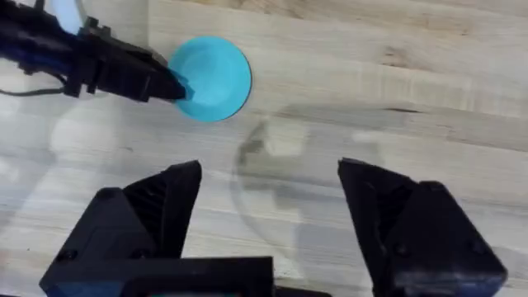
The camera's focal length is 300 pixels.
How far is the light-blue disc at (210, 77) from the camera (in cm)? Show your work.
Physical size ~ 11.3 cm
Endpoints: (203, 37), (219, 119)
Size in pixels = sqrt((219 - 203)**2 + (119 - 37)**2) = 84 px
Depth = focal length * physical size / size in pixels = 300 * 11.3 / 84 = 40.4 cm
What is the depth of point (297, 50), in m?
0.41
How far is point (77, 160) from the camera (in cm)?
42.6
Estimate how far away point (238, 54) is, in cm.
40.8
